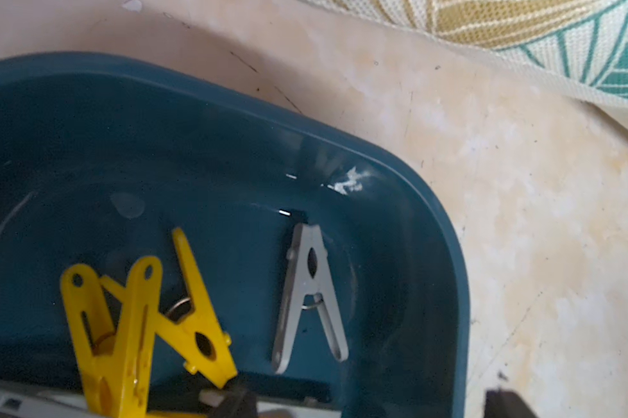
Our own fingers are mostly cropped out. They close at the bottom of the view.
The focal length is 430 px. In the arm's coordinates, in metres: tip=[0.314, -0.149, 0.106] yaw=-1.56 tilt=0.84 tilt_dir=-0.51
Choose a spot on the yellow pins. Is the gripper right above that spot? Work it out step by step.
Yellow pins: pixel (138, 324)
Spot straight below the gripper: (257, 357)
Error right in the image ≈ -0.045 m
Error up in the image ≈ 0.014 m
Image right, in the arm's axes = (cos(yaw), sin(yaw)) = (cos(-1.56), sin(-1.56)) = (0.011, -1.000)
Image up, in the arm's axes = (-sin(yaw), cos(yaw)) = (1.000, 0.011)
Move = error right × image right + error up × image up = -0.045 × (0.011, -1.000) + 0.014 × (1.000, 0.011) = (0.014, 0.045) m
New position = tip + move = (0.314, -0.149) + (0.014, 0.045) = (0.328, -0.104) m
Length of the move = √(0.014² + 0.045²) = 0.047 m
Lined up (within 0.02 m)? 0.047 ≥ 0.02, so no
